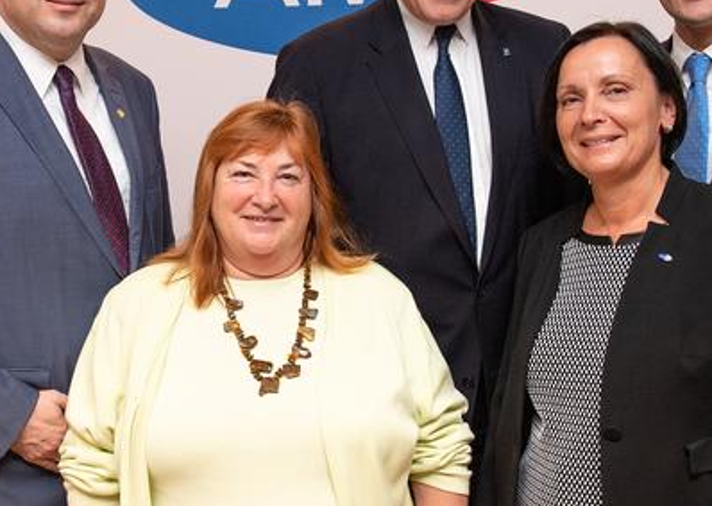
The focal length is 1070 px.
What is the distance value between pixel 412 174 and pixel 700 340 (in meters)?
0.72

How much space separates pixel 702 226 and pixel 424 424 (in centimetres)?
62

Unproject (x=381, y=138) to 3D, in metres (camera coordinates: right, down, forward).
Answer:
(0.05, -0.24, 2.22)

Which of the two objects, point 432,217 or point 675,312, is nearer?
point 675,312

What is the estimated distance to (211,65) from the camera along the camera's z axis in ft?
11.6

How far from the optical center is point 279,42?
3494mm

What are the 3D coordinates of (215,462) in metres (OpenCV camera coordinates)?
(-0.24, 0.35, 1.82)

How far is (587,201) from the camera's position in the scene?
79.1 inches

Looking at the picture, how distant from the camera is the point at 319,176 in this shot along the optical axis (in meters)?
2.01

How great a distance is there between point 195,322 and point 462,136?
2.34 feet

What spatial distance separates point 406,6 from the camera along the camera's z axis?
7.56 ft

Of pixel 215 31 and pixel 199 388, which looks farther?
pixel 215 31

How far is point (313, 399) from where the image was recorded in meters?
1.83

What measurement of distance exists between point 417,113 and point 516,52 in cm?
29

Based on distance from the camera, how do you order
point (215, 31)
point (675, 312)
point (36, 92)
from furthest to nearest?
1. point (215, 31)
2. point (36, 92)
3. point (675, 312)

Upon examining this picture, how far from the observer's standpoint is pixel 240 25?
351 cm

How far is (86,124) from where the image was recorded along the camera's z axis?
2226 mm

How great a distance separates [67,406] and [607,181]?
1082 millimetres

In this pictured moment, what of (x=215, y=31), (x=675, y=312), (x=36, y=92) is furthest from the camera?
(x=215, y=31)

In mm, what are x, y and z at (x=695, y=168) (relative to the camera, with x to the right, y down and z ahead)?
(682, -169, 2131)

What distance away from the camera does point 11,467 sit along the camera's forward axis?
2.09 meters

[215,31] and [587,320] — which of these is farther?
[215,31]

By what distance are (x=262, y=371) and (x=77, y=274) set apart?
0.50m
